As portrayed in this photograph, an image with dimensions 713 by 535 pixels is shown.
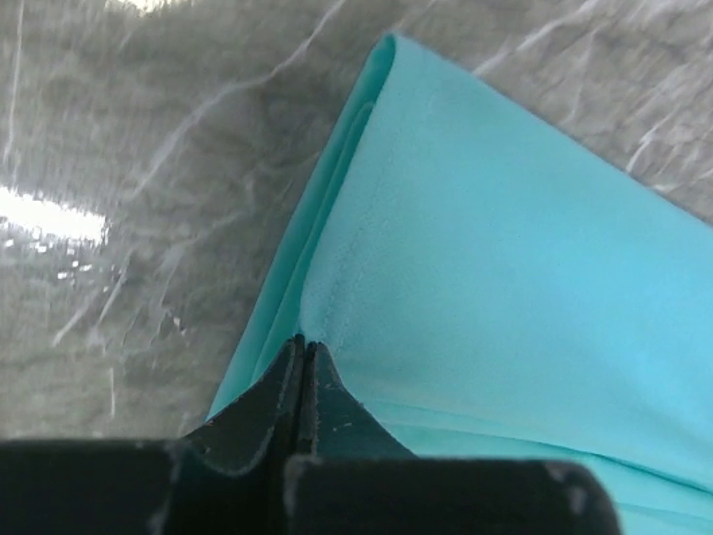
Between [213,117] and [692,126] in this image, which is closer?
[213,117]

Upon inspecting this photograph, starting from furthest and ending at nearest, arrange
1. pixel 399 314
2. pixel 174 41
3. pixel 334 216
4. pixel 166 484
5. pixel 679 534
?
pixel 679 534
pixel 399 314
pixel 334 216
pixel 174 41
pixel 166 484

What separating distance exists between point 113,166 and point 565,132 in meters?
0.152

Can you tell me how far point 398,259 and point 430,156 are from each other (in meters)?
0.037

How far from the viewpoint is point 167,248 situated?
0.165m

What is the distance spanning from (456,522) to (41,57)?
6.16 inches

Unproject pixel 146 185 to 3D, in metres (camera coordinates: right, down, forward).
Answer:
(-0.063, -0.025, 0.156)

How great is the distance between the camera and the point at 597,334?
0.229 m

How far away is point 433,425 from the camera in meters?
0.220

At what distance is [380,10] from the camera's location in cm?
15.9

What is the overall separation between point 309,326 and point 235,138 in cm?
6.8

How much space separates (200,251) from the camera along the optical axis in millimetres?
168

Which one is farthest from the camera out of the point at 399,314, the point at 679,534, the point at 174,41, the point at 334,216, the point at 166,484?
the point at 679,534

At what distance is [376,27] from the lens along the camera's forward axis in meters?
0.161

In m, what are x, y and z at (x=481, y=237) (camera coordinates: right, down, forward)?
(0.046, -0.011, 0.196)

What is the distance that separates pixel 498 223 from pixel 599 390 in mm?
103

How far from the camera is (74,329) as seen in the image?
0.542 feet

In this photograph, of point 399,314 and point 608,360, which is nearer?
point 399,314

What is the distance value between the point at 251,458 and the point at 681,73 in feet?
0.682

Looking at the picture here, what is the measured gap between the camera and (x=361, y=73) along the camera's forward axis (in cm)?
16.4

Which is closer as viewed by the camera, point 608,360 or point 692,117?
point 692,117

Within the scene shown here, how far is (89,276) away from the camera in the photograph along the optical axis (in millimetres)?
161

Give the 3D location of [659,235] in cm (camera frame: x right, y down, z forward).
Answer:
(12.4, -1.3, 22.2)
